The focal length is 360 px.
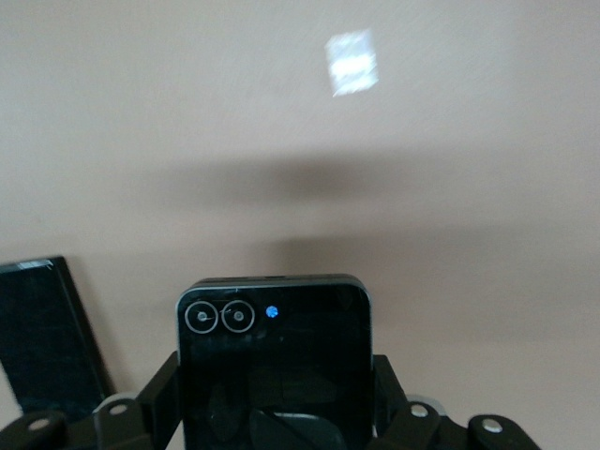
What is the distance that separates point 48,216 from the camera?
0.25m

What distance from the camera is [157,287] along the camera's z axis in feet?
0.85

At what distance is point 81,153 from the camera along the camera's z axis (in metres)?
0.23

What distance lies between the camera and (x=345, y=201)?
23.4cm

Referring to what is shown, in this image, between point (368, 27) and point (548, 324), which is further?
point (548, 324)

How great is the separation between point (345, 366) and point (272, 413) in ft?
0.11

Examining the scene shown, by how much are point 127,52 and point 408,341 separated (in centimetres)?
26.3

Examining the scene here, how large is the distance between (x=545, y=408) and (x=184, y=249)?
0.29 m

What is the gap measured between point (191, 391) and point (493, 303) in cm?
20.6

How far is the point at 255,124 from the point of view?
22.3cm

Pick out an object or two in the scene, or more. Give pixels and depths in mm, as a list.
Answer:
- long black slab phone (47, 337): 264 mm
- small squarish black phone (271, 328): 132 mm

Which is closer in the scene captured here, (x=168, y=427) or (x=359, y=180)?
(x=168, y=427)

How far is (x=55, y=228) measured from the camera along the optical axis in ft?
0.82

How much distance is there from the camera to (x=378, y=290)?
25.0 cm

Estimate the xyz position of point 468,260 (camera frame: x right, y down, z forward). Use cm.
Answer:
(11.0, 2.1, 24.0)

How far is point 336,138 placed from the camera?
0.22m

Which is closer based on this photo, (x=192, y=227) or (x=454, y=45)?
(x=454, y=45)

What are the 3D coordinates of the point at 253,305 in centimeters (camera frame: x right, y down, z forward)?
(-1.8, 2.7, 13.1)
